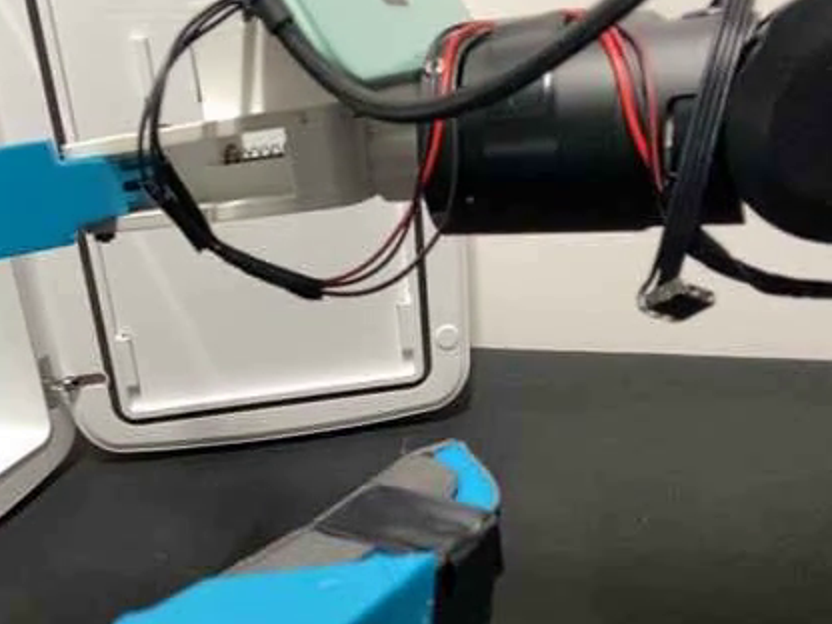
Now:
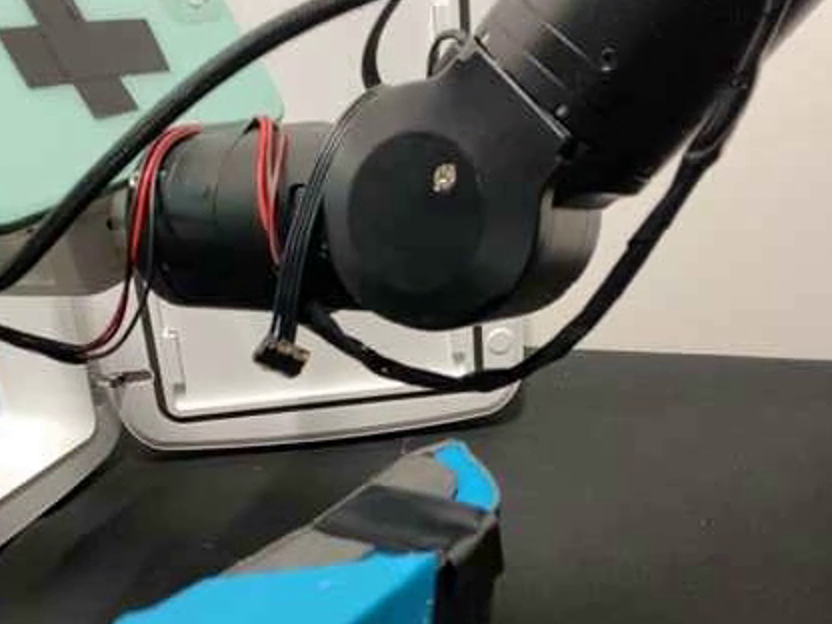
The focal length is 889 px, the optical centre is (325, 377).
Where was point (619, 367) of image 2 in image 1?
[562, 362]
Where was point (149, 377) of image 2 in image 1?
[103, 380]
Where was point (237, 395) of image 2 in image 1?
[190, 396]
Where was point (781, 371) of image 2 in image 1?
[714, 364]
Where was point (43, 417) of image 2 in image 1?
out of view
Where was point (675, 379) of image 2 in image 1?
[615, 373]
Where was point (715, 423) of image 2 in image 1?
[652, 415]
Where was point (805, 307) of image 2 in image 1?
[735, 303]
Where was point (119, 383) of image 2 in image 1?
[72, 386]
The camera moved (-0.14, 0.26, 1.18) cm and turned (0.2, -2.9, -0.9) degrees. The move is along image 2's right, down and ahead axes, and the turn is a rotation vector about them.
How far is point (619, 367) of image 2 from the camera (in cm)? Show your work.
In image 1: (562, 362)
Lens distortion: small
Corrected for the turn = (562, 362) rotated by (-0.2, 2.9, 0.9) degrees = (611, 369)
Shift in x = 611 - 619 = -8 px, too small to triangulate
Depth by eye ≈ 65.2 cm
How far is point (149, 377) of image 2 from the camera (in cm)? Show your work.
In image 1: (103, 380)
Lens distortion: small
Corrected for the turn = (103, 380) rotated by (-0.2, 2.9, 0.9) degrees = (150, 380)
Shift in y = 380 - 377 = 3 px, too small to triangulate
Depth by eye ≈ 58.1 cm
